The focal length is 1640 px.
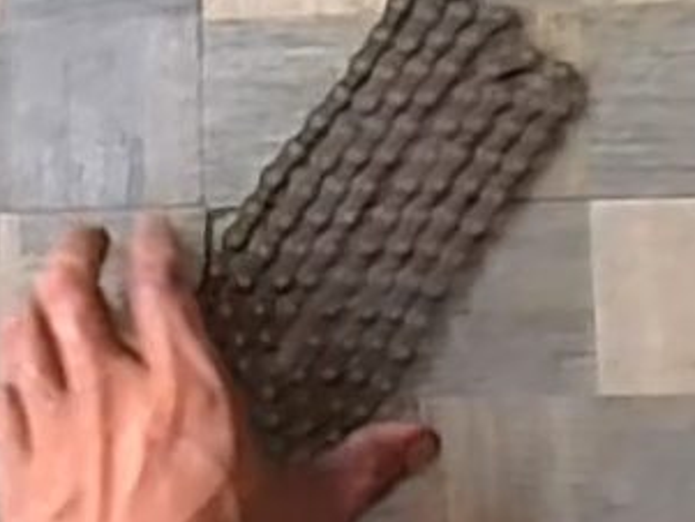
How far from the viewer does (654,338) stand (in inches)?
22.79

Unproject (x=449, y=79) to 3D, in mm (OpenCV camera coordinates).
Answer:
(36, -64, 581)

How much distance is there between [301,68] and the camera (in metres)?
0.581

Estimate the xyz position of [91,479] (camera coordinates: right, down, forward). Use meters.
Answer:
(-0.077, 0.066, 0.491)

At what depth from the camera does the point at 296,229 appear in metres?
0.577

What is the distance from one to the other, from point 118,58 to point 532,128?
14.9 cm

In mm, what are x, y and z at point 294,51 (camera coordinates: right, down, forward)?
(-19, -74, 582)

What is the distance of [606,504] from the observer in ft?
1.888

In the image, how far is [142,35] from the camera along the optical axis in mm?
586

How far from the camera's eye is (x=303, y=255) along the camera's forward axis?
57.7 cm

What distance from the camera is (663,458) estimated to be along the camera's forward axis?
0.576m

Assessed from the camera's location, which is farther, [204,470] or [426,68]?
[426,68]

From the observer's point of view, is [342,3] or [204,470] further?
[342,3]

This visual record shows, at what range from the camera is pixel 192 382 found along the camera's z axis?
499 millimetres

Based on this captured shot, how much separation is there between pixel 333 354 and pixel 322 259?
1.31 inches

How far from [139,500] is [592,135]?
0.212 meters

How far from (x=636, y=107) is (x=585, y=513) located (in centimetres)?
14.1

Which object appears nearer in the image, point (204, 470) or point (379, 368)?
point (204, 470)

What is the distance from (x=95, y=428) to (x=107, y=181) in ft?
0.380

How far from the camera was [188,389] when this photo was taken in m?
0.497

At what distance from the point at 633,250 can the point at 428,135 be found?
0.081m
